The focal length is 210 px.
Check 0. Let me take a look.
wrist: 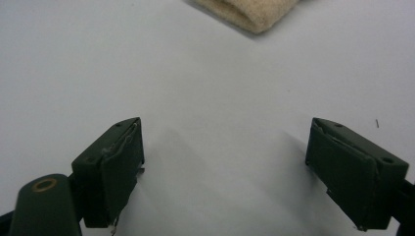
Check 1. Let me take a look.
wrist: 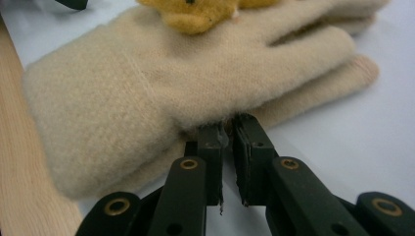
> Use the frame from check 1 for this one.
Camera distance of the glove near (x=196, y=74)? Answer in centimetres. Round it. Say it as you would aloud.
nine centimetres
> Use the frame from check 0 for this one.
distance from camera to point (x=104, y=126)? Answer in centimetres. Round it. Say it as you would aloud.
eleven centimetres
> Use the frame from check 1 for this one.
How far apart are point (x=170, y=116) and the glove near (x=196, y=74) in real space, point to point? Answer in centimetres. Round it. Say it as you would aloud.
two centimetres
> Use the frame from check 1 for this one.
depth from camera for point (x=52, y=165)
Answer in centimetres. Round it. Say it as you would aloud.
ten centimetres
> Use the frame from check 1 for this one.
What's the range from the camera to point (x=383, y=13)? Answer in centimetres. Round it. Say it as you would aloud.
sixteen centimetres
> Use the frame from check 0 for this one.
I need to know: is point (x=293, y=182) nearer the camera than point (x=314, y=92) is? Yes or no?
yes
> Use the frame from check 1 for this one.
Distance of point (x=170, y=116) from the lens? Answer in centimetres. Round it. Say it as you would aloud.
eight centimetres
